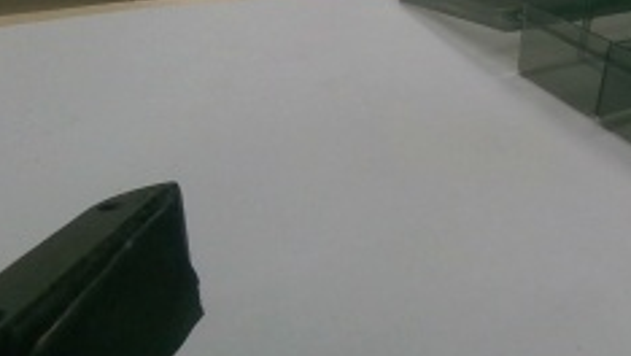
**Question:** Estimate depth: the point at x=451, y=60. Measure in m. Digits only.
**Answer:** 0.325

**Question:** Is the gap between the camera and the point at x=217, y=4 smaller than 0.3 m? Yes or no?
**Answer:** No.

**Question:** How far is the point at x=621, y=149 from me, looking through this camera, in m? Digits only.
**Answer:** 0.242

